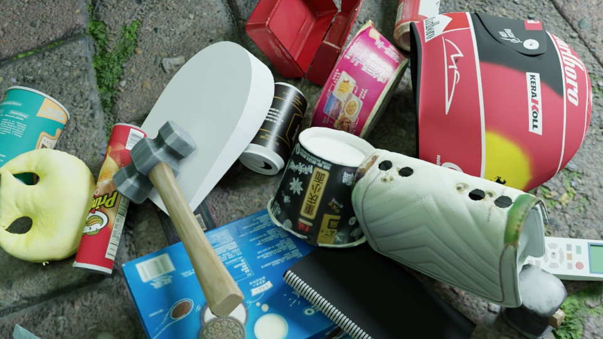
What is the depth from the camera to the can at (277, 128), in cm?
86.2
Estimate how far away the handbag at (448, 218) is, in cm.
63.9
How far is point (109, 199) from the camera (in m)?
0.807
